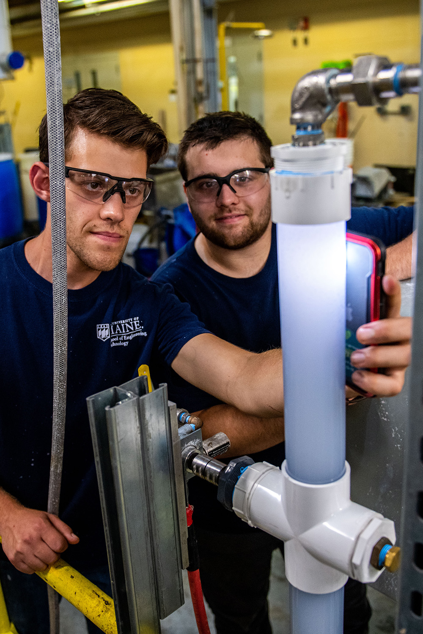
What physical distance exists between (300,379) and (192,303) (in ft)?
2.67

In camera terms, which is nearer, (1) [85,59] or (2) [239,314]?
(2) [239,314]

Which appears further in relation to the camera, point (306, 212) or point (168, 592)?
point (168, 592)

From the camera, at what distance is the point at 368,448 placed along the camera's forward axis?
0.87 m

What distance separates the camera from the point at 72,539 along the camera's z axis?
0.82 metres

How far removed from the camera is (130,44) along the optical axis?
5.88 meters

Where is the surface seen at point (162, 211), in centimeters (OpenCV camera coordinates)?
(-29, -63, 311)

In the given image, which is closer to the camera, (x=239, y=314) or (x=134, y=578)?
(x=134, y=578)

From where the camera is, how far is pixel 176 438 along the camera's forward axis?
0.63 m

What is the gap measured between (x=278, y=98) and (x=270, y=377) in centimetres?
463

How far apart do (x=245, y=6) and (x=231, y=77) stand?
627mm

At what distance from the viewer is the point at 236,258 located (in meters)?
1.35

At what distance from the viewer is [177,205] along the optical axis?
3270mm

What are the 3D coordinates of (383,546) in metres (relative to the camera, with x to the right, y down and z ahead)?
(0.17, 0.23, 0.52)

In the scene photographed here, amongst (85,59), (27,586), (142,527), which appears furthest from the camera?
(85,59)

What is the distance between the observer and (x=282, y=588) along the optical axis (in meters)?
1.91

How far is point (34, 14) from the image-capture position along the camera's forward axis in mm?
5410

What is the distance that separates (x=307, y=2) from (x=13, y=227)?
3.13 metres

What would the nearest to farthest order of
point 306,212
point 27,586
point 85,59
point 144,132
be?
1. point 306,212
2. point 144,132
3. point 27,586
4. point 85,59

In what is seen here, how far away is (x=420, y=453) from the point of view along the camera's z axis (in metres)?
0.41

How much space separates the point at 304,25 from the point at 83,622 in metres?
4.64

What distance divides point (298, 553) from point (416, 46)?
13.9ft

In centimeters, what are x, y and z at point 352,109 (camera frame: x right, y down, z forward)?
(118, -173, 436)
